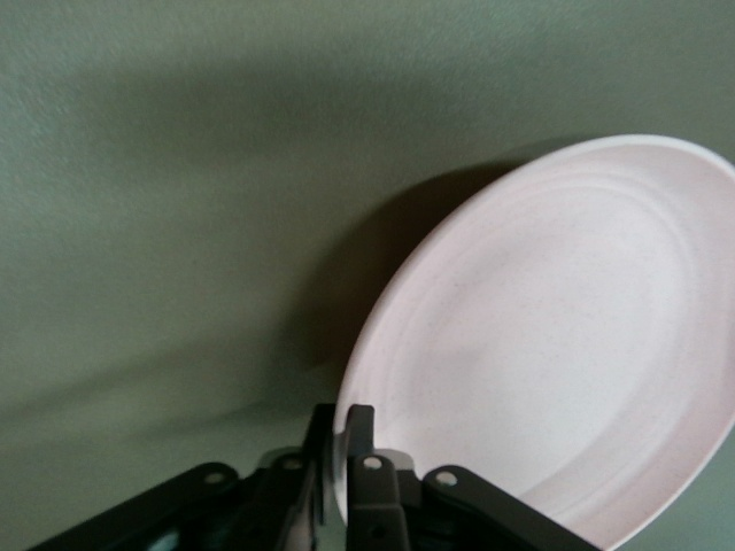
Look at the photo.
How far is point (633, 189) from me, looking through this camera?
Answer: About 172 millimetres.
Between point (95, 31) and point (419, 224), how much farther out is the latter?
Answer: About 46 millimetres.
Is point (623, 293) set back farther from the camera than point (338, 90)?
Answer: Yep.
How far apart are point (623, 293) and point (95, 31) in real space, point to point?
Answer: About 213 millimetres.
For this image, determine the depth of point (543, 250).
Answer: About 175 millimetres.
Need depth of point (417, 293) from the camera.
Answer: About 161 millimetres.
